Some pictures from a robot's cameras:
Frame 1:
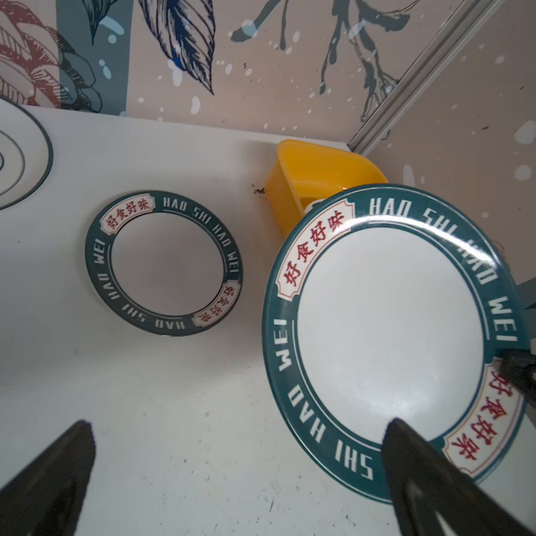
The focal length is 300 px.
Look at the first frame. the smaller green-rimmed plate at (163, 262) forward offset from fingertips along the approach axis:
0.255 m
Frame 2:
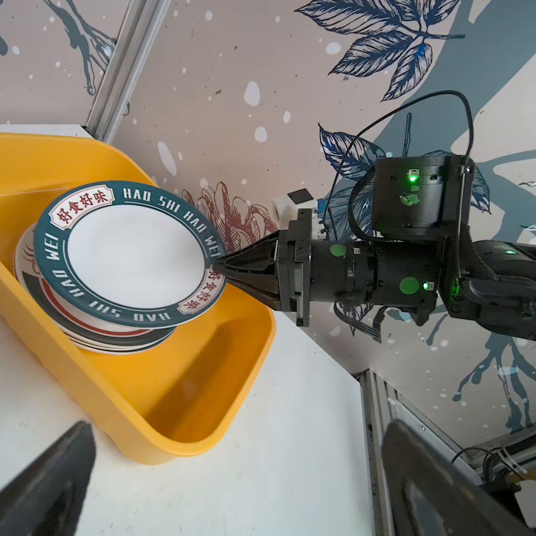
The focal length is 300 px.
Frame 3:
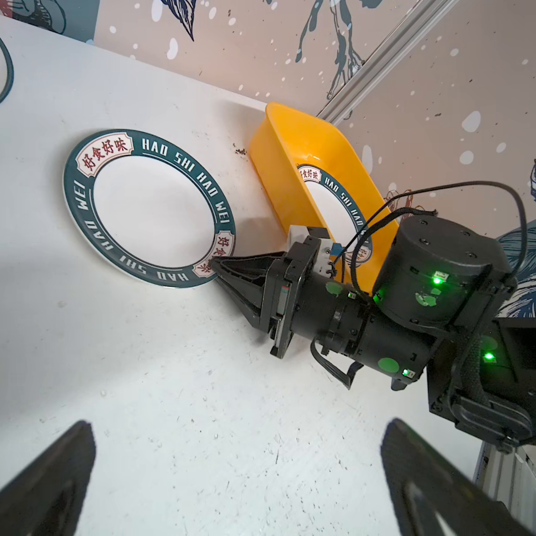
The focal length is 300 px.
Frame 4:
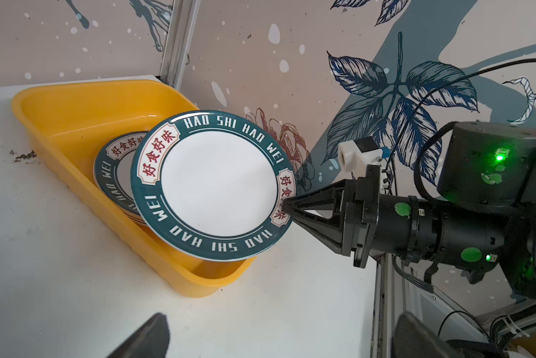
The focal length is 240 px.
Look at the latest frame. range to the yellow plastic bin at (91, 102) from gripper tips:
0.445 m
